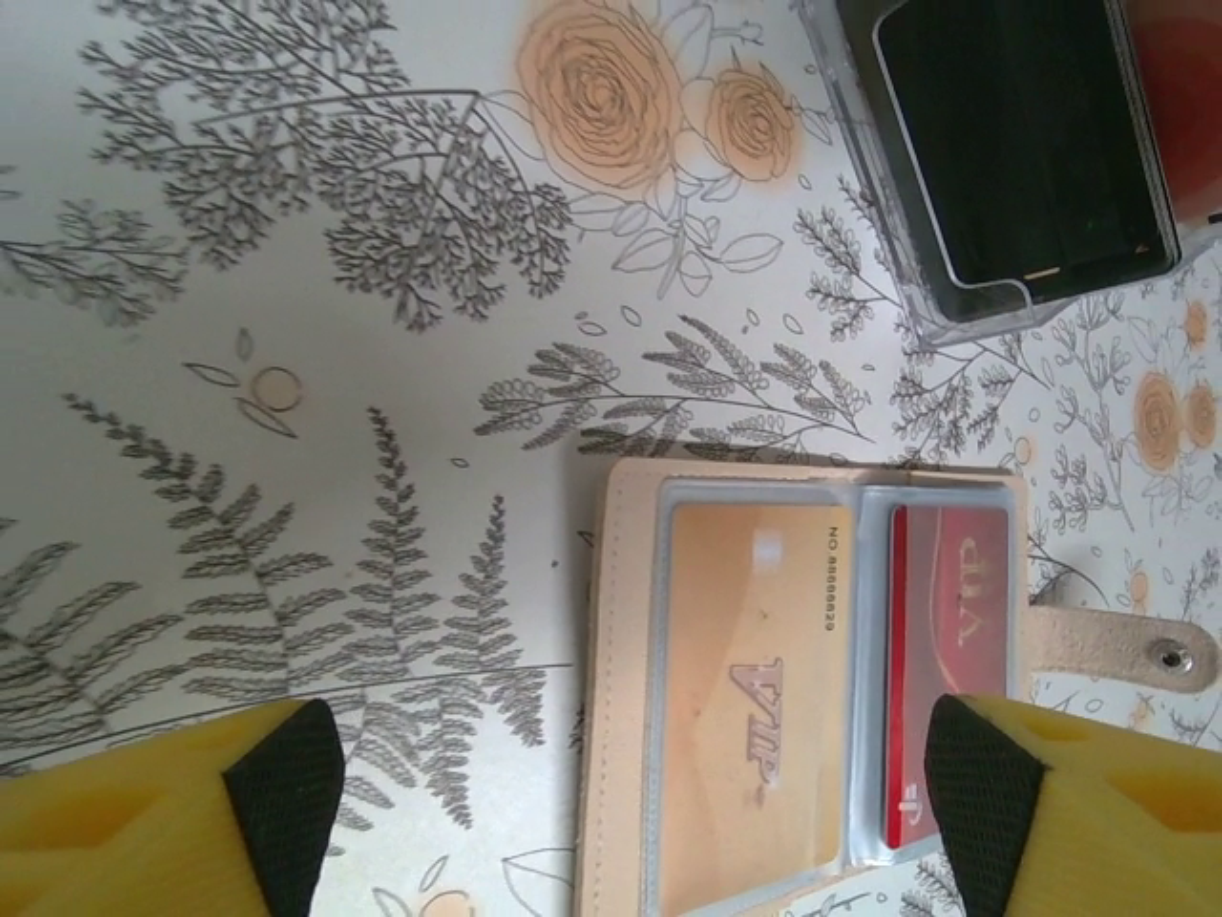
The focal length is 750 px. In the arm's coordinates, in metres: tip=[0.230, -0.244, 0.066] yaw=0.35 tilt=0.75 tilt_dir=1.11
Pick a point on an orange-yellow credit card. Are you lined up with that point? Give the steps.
Orange-yellow credit card: pixel (760, 574)
Going straight down, the gripper lands at: (469, 655)
Offset right in the picture ≈ 0.065 m
Offset up in the picture ≈ 0.011 m
Picture right, in the arm's axes = (cos(yaw), sin(yaw)) = (cos(0.35), sin(0.35)) = (0.939, 0.343)
Picture up, in the arm's axes = (-sin(yaw), cos(yaw)) = (-0.343, 0.939)
Move = offset right × picture right + offset up × picture up = 0.065 × (0.939, 0.343) + 0.011 × (-0.343, 0.939) = (0.057, 0.033) m
Target = tip + move = (0.230, -0.244) + (0.057, 0.033) = (0.287, -0.211) m
Distance to move = √(0.057² + 0.033²) = 0.066 m
Lined up (within 0.02 m)? 0.066 ≥ 0.02, so no
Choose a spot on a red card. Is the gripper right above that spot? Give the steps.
Red card: pixel (948, 549)
Going straight down, the gripper lands at: (469, 655)
Offset right in the picture ≈ 0.130 m
Offset up in the picture ≈ 0.012 m
Picture right, in the arm's axes = (cos(yaw), sin(yaw)) = (cos(0.35), sin(0.35)) = (0.939, 0.343)
Picture up, in the arm's axes = (-sin(yaw), cos(yaw)) = (-0.343, 0.939)
Move = offset right × picture right + offset up × picture up = 0.130 × (0.939, 0.343) + 0.012 × (-0.343, 0.939) = (0.118, 0.056) m
Target = tip + move = (0.230, -0.244) + (0.118, 0.056) = (0.348, -0.188) m
Distance to move = √(0.118² + 0.056²) = 0.131 m
Lined up (within 0.02 m)? 0.131 ≥ 0.02, so no
